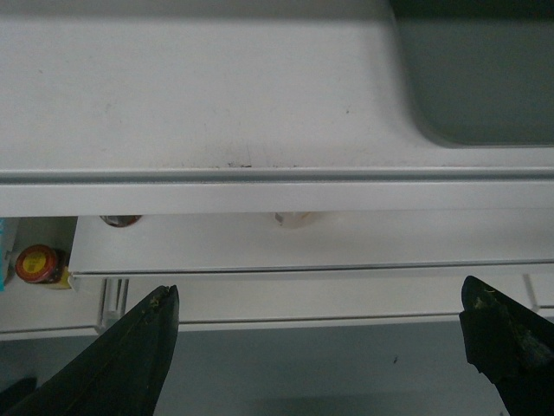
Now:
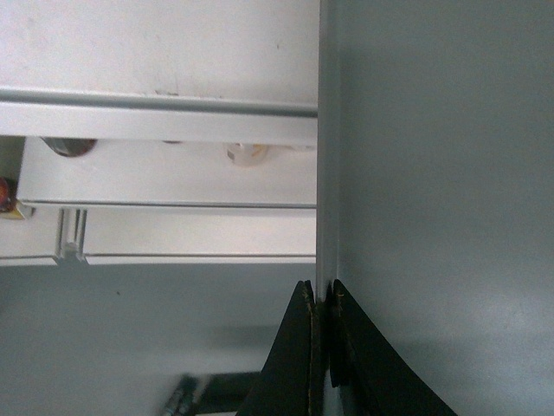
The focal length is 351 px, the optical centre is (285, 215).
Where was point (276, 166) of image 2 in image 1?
[324, 228]
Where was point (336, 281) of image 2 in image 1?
on the gripper
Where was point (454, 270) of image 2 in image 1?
out of view
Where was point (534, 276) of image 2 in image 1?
out of view
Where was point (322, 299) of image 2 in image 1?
on the gripper
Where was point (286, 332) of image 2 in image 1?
on the gripper
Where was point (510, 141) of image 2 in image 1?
out of view
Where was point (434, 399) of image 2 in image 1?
on the gripper
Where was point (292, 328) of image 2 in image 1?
on the gripper
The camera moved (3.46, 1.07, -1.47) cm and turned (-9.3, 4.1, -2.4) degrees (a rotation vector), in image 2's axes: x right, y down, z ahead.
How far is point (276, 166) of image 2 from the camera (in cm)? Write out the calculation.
In image 1: (324, 228)
Lens distortion: small
With the camera's turn undone = (324, 228) rotated by (9.3, -4.1, 2.4) degrees = (299, 172)
Parallax in x = 299 - 276 = 23 px
Pixels from centre = 299 - 285 = 14 px
Depth = (focal length · move right - pixels from centre · move ahead) / parallax = (351 · 3.46 - 14 · (-1.47)) / 23 = (1214.46 - (-20.58)) / 23 = 1235.04 / 23 = 53.7 cm
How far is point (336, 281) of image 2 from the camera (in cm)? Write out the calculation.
In image 1: it moves with the camera, so can't triangulate
Depth ≈ 9.0 cm
